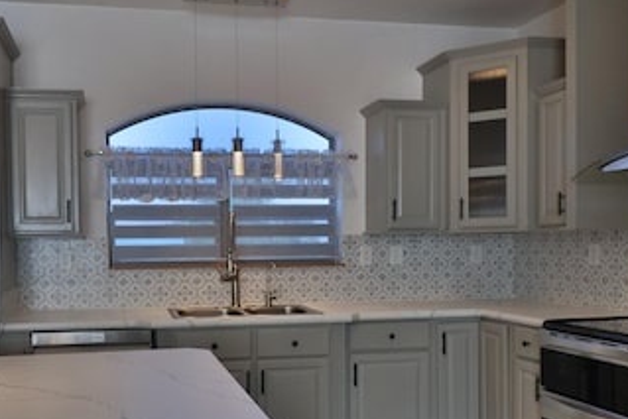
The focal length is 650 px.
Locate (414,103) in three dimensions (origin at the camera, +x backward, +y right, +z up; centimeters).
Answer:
(-403, 59, 63)

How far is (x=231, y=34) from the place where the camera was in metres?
4.05

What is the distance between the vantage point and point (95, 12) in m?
3.83

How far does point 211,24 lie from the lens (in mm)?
4011

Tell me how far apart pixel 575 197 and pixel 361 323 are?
126 cm

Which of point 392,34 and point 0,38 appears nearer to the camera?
point 0,38

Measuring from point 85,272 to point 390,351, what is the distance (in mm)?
1839

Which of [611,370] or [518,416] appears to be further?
[518,416]

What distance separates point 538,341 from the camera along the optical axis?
3263 mm

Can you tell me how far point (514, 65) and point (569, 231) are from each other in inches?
37.9

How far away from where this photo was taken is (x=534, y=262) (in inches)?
170

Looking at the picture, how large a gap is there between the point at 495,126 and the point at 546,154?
36 centimetres

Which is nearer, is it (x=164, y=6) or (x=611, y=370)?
(x=611, y=370)

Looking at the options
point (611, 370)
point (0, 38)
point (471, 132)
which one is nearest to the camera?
point (611, 370)

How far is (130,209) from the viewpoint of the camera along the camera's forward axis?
3.87 metres

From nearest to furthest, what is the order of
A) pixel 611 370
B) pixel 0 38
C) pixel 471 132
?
pixel 611 370
pixel 0 38
pixel 471 132

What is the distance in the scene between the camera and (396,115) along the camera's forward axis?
4010 millimetres

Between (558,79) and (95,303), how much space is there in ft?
9.45

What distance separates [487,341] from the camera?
12.2 feet

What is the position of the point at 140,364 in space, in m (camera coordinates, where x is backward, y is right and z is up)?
(-1.95, -0.54, -0.49)

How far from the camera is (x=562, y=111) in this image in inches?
138

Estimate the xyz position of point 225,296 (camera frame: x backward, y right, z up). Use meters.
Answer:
(-3.95, -0.56, -0.54)

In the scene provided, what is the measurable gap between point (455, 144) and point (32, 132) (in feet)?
7.97
